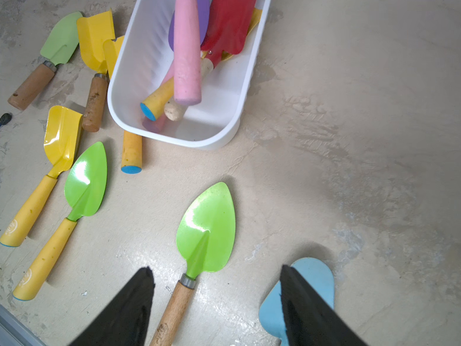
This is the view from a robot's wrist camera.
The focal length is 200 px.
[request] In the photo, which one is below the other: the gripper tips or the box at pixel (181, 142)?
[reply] The gripper tips appear below the box at pixel (181, 142) in the photo.
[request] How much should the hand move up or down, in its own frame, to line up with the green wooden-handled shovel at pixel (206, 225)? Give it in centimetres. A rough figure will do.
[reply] It's 9 cm down.
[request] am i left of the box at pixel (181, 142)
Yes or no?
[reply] no
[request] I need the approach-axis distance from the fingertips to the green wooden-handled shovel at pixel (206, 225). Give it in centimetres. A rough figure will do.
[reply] Around 13 cm to go.
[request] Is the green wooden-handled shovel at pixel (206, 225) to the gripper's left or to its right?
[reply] The answer is left.
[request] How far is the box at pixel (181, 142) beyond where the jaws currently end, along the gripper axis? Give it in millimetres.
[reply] The box at pixel (181, 142): 139 mm.
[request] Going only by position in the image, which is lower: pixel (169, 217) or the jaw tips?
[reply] In the image, the jaw tips appear lower than pixel (169, 217).
